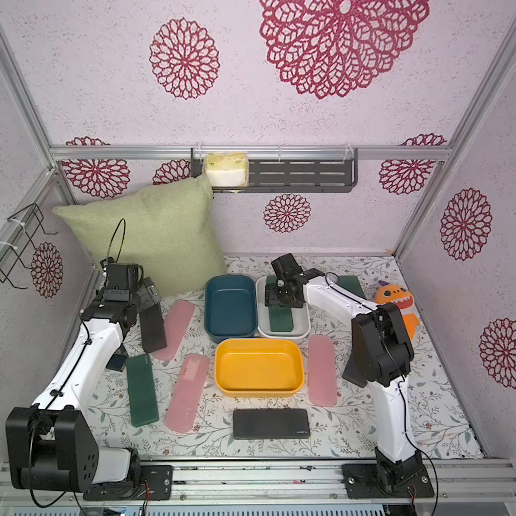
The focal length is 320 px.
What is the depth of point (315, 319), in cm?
105.7
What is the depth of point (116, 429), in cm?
83.6
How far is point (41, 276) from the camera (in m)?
0.947
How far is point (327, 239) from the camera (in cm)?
123.7
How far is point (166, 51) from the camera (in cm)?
77.2
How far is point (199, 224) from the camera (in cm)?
89.9
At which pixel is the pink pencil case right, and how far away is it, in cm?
(322, 386), 90.8 cm
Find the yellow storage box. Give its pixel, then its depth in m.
(244, 367), 0.947 m
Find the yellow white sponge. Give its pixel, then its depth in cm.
(226, 169), 91.7 cm
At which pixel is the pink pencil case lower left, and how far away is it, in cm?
(183, 403), 87.6 cm
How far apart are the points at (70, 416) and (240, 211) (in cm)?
88.1
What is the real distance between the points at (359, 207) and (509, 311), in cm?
54.0
